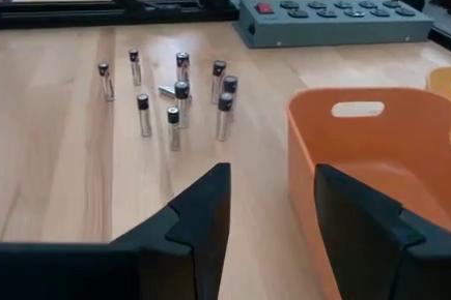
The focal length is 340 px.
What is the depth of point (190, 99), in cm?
37.6
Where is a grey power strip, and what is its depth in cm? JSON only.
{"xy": [285, 22], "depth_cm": 50.3}
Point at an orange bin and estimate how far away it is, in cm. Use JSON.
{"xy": [391, 148], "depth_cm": 29.9}
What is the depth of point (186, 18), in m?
0.575
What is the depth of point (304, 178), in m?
0.215
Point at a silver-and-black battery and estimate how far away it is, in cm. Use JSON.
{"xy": [218, 63], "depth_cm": 36.0}
